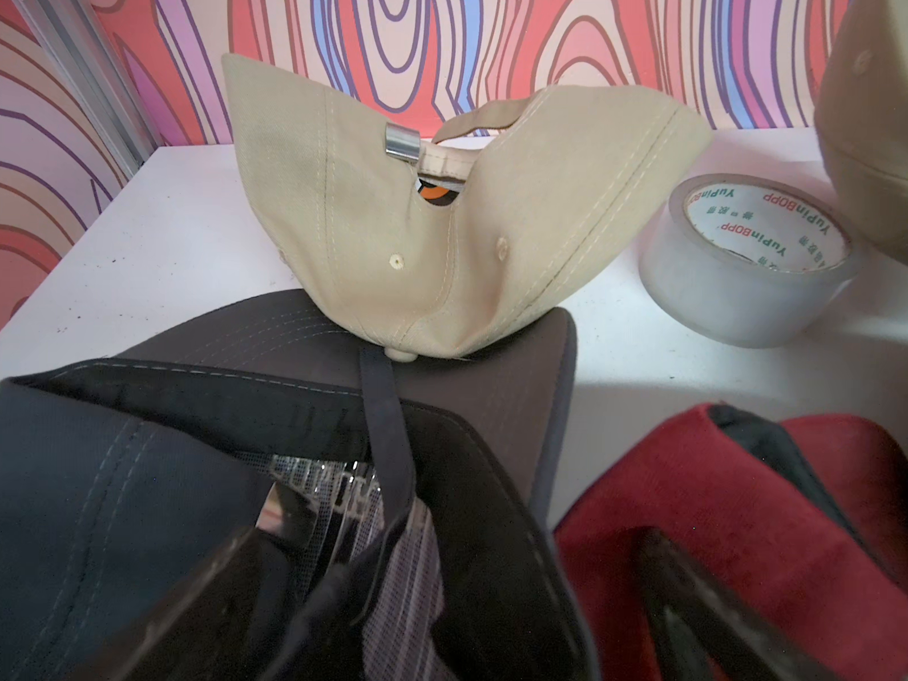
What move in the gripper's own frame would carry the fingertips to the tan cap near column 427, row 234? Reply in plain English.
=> You'd move 0.8 cm left, 3.8 cm up and 14.9 cm forward.
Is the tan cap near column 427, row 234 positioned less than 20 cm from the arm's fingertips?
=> yes
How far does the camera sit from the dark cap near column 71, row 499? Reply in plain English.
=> 10.5 cm or so.
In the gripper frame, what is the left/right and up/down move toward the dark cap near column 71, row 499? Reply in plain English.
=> 10.2 cm left and 0.2 cm up.
